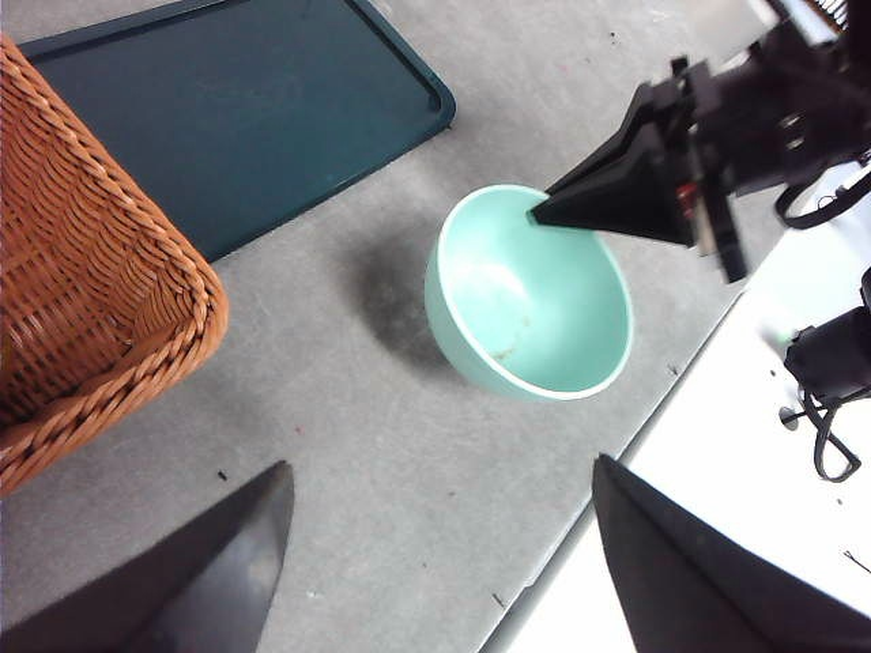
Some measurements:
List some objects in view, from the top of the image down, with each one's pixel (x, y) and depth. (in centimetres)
dark green tray: [237, 119], 39.0 cm
brown wicker basket: [105, 306], 30.2 cm

